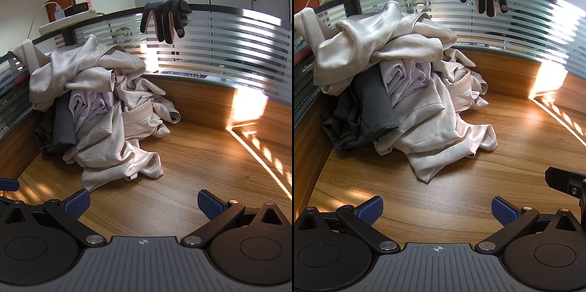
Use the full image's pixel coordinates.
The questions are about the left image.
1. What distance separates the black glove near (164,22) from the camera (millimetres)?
323 millimetres
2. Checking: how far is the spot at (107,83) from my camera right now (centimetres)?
36.2 centimetres
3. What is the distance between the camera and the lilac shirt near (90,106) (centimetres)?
41.6 centimetres
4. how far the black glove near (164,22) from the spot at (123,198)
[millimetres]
428 millimetres
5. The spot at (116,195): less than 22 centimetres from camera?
No
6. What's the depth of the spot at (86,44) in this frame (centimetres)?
40.9 centimetres
